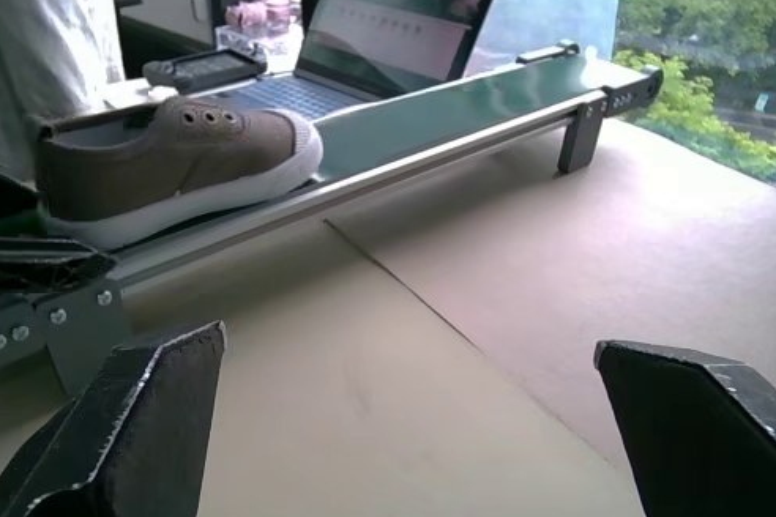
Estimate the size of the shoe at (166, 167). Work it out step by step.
Physical size ≈ 17.1 cm
Endpoints: (42, 195), (319, 135)
Size in pixels = √((319 − 42)² + (195 − 135)²) = 283 px
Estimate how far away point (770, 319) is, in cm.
42.1
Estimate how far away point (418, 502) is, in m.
0.29
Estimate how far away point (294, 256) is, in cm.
46.1
